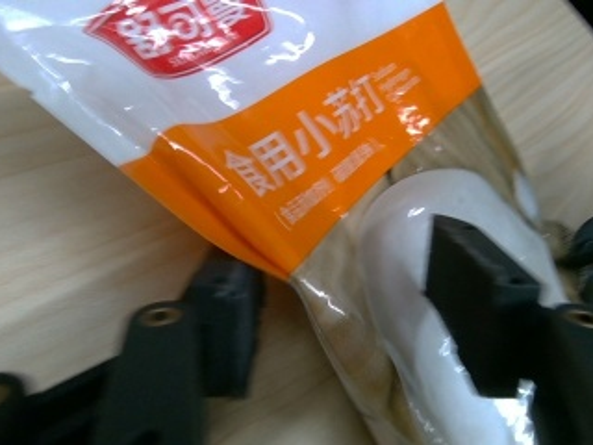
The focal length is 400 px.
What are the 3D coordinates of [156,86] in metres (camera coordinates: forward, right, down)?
(0.082, -0.028, -0.027)

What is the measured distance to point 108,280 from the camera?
98 mm

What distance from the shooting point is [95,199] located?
0.104 m

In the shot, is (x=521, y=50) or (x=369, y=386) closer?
(x=369, y=386)

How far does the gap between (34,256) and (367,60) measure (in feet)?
0.336

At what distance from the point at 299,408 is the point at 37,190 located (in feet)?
0.279

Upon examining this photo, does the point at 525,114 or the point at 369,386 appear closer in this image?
the point at 369,386

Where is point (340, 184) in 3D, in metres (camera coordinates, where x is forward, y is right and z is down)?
(0.096, 0.010, -0.009)

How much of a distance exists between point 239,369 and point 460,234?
0.168ft

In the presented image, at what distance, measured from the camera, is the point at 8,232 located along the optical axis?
0.094 m

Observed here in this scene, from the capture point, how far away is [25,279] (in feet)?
0.300

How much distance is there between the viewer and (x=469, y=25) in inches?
8.99

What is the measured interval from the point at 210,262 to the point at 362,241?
36 millimetres

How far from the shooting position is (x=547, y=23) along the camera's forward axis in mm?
280

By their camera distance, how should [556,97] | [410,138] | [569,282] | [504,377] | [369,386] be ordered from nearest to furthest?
[504,377], [369,386], [410,138], [569,282], [556,97]

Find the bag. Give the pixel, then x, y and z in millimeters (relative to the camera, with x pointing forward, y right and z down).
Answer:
(290, 158), at (91, -1, -14)

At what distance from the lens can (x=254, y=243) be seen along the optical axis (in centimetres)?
8.0

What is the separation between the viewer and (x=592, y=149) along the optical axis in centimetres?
23.1
